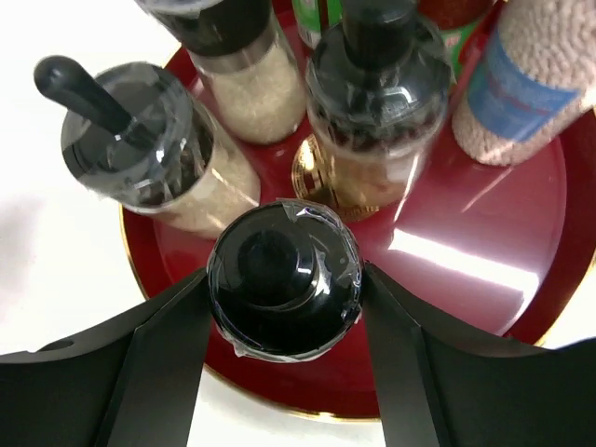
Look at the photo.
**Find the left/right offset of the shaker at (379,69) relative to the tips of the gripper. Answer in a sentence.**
It's 3.4 cm to the right.

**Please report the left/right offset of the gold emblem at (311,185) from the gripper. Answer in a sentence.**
That's 1.4 cm to the right.

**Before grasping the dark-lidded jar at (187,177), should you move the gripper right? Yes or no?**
No.

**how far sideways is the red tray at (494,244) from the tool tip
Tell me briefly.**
12.6 cm to the right, roughly.

